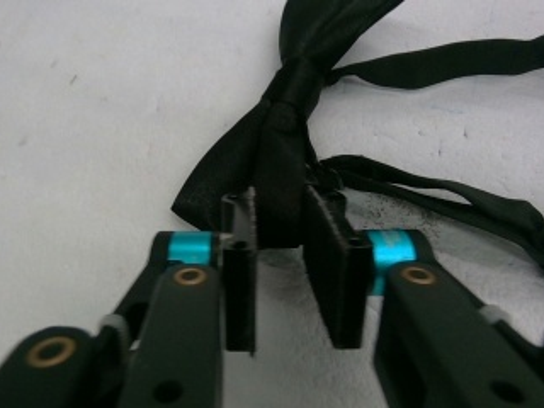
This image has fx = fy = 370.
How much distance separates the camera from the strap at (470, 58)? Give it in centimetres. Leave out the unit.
12.7
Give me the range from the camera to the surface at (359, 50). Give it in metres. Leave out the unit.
0.139
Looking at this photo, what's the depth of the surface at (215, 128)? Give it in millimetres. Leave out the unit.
133
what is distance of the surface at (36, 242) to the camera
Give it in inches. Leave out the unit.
4.9
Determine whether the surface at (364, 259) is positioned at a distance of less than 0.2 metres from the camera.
yep
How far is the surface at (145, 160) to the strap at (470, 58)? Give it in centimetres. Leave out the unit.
11.6
